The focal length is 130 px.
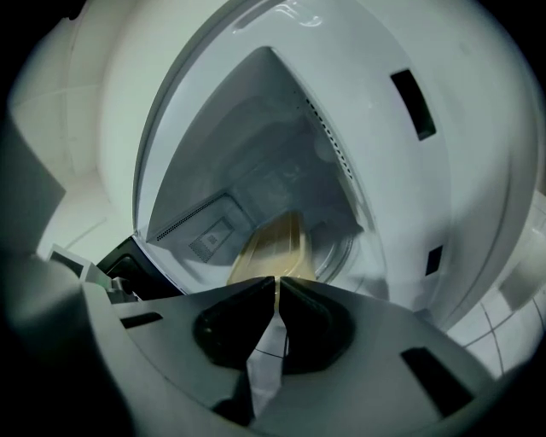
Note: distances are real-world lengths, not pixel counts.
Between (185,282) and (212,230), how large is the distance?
14.8cm

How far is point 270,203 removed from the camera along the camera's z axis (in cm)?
36.7

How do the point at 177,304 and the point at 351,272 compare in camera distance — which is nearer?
the point at 177,304

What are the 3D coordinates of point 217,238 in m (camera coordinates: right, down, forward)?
(-0.151, 0.059, 0.317)

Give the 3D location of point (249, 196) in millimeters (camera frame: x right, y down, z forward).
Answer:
(-79, -57, 378)

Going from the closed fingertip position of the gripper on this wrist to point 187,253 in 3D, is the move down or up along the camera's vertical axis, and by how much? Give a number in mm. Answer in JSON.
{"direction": "down", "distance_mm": 25}

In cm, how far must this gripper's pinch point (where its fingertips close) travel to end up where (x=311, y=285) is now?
4.0

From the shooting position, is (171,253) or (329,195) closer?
(171,253)

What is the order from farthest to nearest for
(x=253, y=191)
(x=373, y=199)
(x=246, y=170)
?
(x=253, y=191)
(x=246, y=170)
(x=373, y=199)

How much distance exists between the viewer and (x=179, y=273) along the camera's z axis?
0.190 meters

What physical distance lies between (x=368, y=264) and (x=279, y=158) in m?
0.273

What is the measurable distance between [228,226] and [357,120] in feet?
1.219

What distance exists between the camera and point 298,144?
0.855 feet

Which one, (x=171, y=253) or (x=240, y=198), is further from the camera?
(x=240, y=198)

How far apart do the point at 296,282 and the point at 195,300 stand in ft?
0.224

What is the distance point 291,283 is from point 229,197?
33.2cm

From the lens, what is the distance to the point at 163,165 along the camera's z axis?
63 mm

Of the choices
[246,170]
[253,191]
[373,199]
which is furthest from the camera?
[253,191]

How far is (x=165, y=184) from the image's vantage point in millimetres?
79

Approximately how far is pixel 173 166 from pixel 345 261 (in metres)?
0.186

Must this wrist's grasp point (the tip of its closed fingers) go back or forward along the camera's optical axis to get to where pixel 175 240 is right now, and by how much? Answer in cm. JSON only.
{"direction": "forward", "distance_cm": 10.4}

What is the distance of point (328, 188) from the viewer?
11.01 inches

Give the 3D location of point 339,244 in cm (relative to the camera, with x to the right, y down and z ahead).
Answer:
(8.8, 4.0, 16.5)

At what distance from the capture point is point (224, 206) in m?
0.357

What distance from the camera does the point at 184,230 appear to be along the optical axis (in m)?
0.236

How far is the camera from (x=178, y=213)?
0.696 ft

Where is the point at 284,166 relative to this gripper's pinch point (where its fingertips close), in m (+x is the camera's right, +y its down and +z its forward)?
(0.028, -0.173, 0.191)
